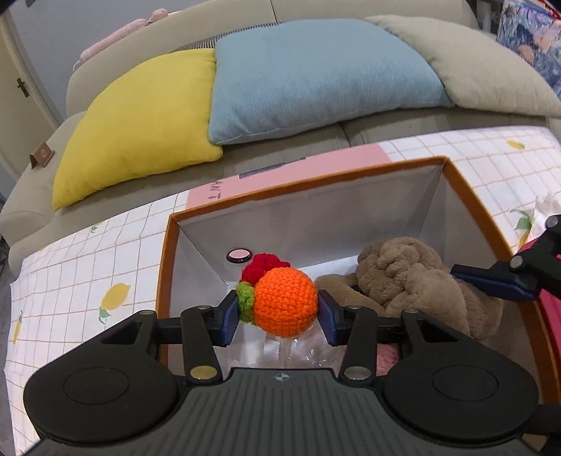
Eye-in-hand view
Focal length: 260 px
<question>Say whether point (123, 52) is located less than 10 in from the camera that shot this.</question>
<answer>No</answer>
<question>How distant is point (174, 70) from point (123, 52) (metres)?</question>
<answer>Estimated: 0.628 m.</answer>
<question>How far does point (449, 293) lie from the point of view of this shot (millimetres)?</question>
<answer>Roughly 106 mm from the viewpoint.</answer>
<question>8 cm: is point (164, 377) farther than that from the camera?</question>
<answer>No</answer>
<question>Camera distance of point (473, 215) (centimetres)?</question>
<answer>The depth is 14.2 cm.</answer>
